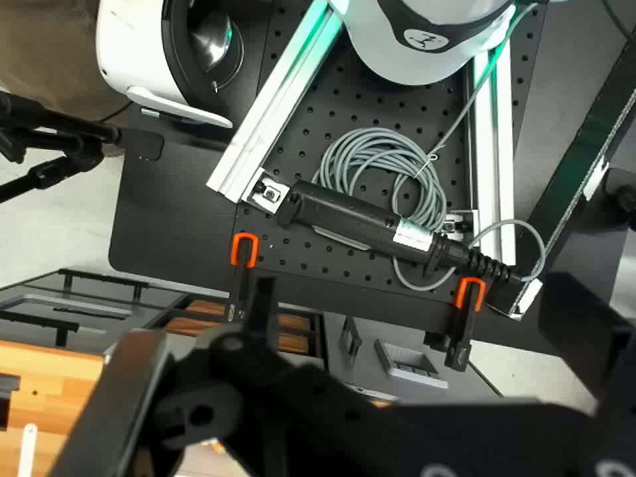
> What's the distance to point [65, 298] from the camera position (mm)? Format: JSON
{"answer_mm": 1121}
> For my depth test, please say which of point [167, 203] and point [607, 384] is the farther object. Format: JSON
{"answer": "point [167, 203]"}
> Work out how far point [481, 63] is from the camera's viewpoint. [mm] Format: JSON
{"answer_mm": 546}
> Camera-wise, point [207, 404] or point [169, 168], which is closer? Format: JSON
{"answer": "point [207, 404]"}
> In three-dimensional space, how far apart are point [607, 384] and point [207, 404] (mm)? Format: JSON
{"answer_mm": 83}
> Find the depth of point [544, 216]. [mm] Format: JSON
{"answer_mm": 590}
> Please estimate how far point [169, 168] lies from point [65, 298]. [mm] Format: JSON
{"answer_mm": 692}
